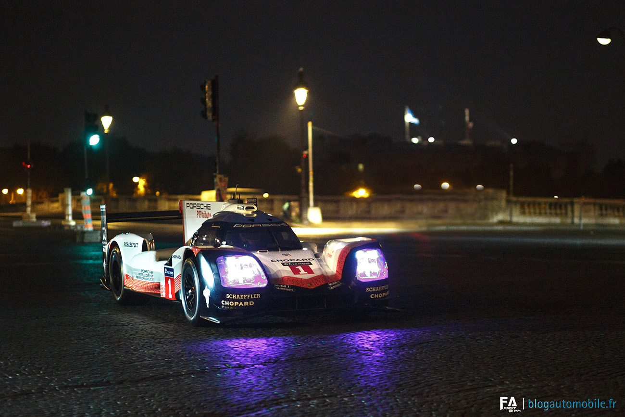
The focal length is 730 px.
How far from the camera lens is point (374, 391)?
5.24 m

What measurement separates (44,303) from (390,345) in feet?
16.7

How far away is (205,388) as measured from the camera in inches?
210

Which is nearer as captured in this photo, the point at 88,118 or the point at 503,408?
the point at 503,408

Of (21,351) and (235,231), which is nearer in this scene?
(21,351)

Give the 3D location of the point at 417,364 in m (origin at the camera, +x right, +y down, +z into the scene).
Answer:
(0.87, 1.30, 6.07)

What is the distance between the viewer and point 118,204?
175ft

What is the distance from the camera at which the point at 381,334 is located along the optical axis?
745 cm

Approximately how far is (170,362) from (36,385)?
1.13 m

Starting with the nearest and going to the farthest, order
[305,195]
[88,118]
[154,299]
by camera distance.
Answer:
1. [154,299]
2. [88,118]
3. [305,195]

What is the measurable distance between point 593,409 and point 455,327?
3081 mm

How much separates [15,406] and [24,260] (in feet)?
39.9

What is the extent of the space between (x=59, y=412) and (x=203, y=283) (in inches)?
122

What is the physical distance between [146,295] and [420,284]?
4.63 meters

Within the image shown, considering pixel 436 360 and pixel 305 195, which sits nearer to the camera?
pixel 436 360

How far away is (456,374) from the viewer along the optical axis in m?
5.70

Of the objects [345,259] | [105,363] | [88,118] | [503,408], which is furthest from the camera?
[88,118]

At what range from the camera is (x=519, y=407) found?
15.8 feet

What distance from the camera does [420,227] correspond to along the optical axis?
36.4 metres

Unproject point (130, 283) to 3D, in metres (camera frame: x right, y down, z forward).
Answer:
(-2.38, 0.97, 9.50)

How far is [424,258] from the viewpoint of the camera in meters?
17.2

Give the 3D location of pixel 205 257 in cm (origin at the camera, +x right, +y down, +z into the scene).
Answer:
(-115, 52, 779)

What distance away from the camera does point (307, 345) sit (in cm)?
693
